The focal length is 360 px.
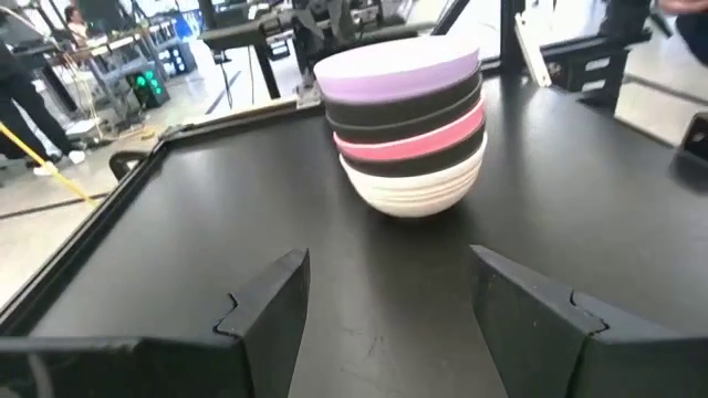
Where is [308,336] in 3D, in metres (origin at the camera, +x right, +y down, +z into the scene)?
(-0.040, 0.110, 0.293)

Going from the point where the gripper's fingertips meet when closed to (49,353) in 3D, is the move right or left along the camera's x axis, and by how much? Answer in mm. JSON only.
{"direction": "left", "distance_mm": 40}

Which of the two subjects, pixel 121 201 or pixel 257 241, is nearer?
pixel 257 241

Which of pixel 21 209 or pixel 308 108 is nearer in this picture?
pixel 308 108

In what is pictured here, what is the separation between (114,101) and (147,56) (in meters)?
0.957

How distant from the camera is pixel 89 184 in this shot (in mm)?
3049

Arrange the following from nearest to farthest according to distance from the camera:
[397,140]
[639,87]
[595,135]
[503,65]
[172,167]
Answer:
[397,140], [595,135], [172,167], [503,65], [639,87]

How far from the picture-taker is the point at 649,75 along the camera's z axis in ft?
8.762

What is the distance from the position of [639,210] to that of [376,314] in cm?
26.7

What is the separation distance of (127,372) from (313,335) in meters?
0.273

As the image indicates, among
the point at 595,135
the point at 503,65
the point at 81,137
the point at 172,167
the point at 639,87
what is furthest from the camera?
the point at 81,137

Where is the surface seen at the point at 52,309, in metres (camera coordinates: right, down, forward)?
(-0.330, 0.115, 0.384)

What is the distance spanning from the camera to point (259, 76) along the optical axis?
1.826 metres

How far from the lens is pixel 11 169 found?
3.795 m

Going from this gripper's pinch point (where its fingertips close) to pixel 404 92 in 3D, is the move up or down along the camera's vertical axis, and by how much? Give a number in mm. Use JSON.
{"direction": "up", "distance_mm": 103}

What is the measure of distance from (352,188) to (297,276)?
1.247 feet

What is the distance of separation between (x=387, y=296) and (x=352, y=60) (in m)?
0.243

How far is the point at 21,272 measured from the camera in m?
2.133

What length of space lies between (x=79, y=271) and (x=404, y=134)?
0.425 metres

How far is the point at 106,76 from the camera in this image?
4133 mm

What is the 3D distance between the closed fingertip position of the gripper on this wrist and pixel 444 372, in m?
0.176

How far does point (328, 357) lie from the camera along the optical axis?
0.273 m

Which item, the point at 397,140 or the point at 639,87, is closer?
the point at 397,140

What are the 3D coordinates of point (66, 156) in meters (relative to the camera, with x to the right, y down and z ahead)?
(-3.001, -0.479, 3.662)

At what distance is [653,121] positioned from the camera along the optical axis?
213.2 cm

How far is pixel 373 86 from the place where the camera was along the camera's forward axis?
27.5 cm

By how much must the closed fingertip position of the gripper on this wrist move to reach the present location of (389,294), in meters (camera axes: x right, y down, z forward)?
(0.019, 0.061, 0.202)
